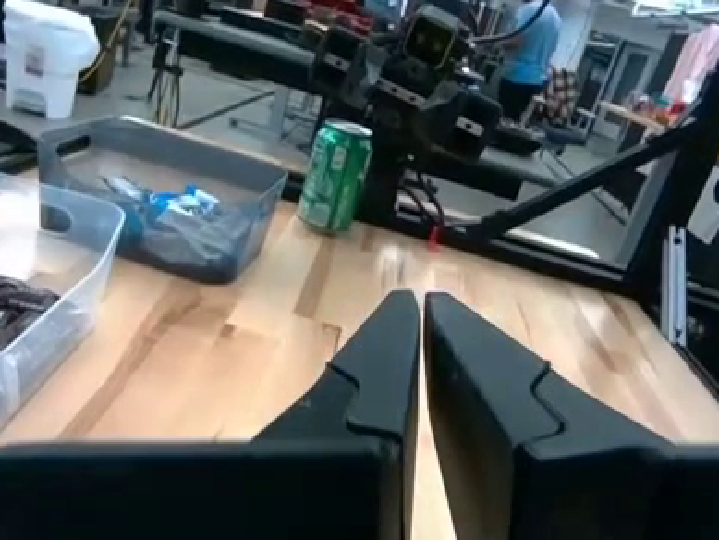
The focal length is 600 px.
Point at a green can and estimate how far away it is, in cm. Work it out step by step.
Location: (335, 174)
Endpoints: (323, 232), (348, 122)
Span in the image = sqrt((348 - 323)**2 + (232 - 122)**2) = 113 px
Actual span ~ 12.6 cm
Depth = focal length * actual span / span in the image = 600 * 12.6 / 113 = 66.9 cm
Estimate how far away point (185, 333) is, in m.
0.43
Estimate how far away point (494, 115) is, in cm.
57.8
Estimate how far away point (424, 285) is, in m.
0.63
